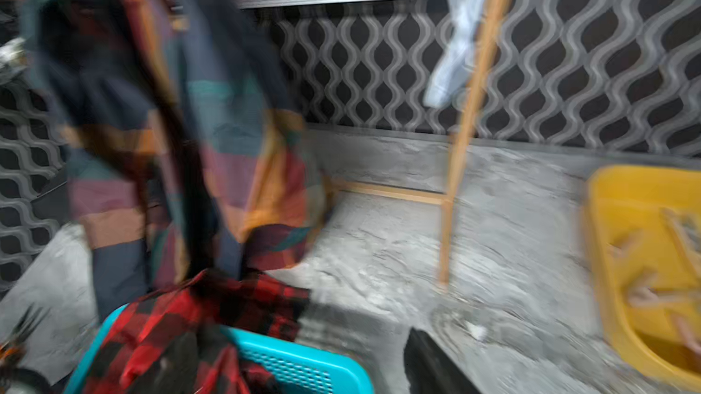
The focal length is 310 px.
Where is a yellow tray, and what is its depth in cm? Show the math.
Position in the image: (665, 278)
Edges: (672, 168), (672, 384)
Apparent span = 384 - 168 = 216 px
Actual span ~ 25.1 cm
Depth = focal length * actual span / apparent span = 310 * 25.1 / 216 = 36.0 cm
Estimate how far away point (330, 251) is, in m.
0.515
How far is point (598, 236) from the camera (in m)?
0.389
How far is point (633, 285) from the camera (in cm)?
39.4
